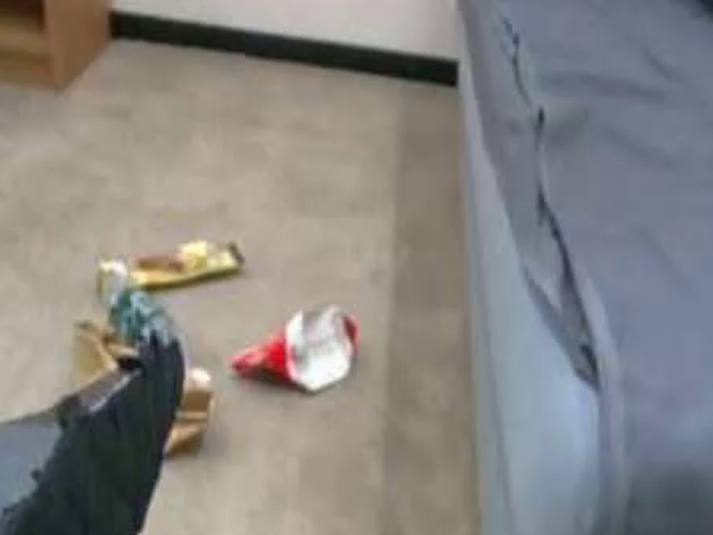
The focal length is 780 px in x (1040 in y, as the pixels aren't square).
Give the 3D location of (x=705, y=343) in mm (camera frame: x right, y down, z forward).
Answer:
(232, 37, 490)

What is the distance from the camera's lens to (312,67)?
1.938 meters

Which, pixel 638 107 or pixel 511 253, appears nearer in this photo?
pixel 511 253

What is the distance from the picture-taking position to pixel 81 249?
1.214 metres

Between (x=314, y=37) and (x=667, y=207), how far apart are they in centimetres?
138.8

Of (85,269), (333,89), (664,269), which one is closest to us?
(664,269)

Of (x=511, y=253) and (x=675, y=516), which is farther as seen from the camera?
(x=511, y=253)

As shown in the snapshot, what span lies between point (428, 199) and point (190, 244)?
46.4 cm

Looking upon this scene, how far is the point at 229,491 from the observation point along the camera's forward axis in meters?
0.856

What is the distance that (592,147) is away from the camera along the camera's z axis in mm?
739

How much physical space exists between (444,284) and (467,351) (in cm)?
15.7

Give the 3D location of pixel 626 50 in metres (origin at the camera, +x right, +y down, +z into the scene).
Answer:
(0.356, -0.214, 1.009)

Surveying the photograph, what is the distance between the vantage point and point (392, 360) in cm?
106.6

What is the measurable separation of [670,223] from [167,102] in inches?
49.44

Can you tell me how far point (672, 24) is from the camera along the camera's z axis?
3.782ft

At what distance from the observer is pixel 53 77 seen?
5.460ft

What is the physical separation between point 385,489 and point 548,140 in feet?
1.152

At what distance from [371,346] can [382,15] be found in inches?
38.75

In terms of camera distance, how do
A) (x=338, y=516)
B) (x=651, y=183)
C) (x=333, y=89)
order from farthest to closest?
(x=333, y=89)
(x=338, y=516)
(x=651, y=183)

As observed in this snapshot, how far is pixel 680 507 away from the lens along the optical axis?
1.331ft

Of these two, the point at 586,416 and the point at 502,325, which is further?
the point at 502,325

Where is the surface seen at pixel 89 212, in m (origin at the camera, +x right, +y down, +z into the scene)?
(-0.420, -0.062, 1.301)

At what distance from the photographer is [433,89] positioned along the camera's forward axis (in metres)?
1.913
